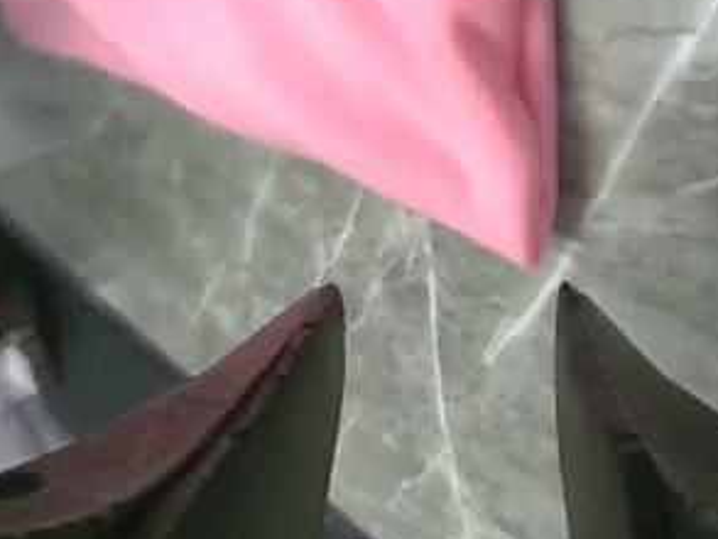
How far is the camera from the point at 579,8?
15.5 cm

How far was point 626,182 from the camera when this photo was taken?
16.4 centimetres

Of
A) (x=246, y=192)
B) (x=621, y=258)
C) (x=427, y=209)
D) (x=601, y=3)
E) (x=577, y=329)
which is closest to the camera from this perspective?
(x=577, y=329)

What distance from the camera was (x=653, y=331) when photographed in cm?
17.5

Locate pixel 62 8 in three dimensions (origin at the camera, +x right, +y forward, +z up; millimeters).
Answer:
(-85, 284, 76)

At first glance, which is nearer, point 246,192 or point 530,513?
point 530,513

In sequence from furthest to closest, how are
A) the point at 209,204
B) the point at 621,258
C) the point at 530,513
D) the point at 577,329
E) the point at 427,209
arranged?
the point at 209,204
the point at 530,513
the point at 427,209
the point at 621,258
the point at 577,329

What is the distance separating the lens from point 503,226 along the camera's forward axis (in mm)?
180

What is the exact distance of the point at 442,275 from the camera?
21.9 cm

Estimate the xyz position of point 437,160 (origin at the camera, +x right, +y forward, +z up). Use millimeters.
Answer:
(15, 186, 21)

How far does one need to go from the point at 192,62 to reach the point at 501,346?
0.325 feet

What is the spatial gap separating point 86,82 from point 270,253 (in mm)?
98

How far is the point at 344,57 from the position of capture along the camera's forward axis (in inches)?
7.60

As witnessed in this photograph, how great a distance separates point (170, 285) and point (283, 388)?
24.5 cm

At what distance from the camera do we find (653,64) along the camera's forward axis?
5.84 inches

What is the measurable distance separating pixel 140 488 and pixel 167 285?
275 millimetres

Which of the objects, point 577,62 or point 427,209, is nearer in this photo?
point 577,62

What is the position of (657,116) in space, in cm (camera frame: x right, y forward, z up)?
(4.9, 15.2, 2.5)

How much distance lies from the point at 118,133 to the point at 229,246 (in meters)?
0.060

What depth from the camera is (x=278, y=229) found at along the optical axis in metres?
0.269

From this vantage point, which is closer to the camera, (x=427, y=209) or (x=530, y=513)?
(x=427, y=209)

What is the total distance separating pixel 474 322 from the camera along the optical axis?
218 millimetres
